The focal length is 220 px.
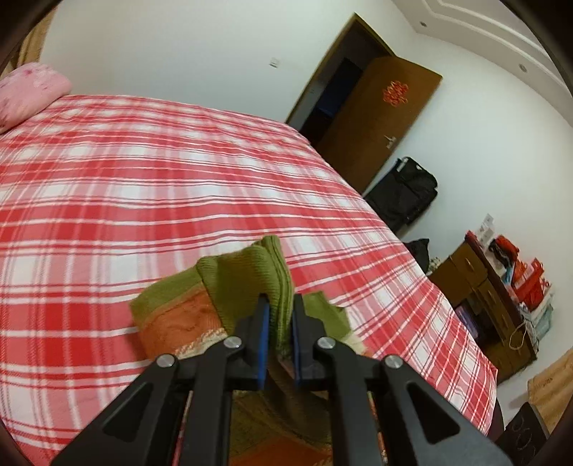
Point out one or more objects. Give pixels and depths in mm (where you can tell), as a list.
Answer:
- cluttered wooden dresser (494,290)
- black bag (405,194): 1819 mm
- pink pillow (25,93)
- brown door (380,122): 1970 mm
- sweater (247,276): 125 mm

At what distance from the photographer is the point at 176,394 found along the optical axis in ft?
0.174

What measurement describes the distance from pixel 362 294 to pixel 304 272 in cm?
14.5

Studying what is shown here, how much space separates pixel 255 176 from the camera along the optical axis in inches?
21.70

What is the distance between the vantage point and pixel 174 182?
389mm

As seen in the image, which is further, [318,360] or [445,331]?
[445,331]

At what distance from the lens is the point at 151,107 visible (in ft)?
2.070

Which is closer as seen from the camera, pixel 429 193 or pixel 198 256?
pixel 198 256

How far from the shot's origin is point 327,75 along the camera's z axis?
299.7 centimetres

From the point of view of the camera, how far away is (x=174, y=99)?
4.393 ft

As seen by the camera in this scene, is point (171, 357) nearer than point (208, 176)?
Yes

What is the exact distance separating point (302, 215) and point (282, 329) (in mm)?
427

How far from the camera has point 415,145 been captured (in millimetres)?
1782

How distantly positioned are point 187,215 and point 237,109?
1815mm

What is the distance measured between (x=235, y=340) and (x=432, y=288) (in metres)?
0.751

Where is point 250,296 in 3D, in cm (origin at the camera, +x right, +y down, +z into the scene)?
(-1.7, 3.0, 12.4)

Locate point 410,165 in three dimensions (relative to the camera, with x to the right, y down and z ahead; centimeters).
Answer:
(130.8, -78.1, 180.9)

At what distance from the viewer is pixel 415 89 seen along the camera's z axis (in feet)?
5.096
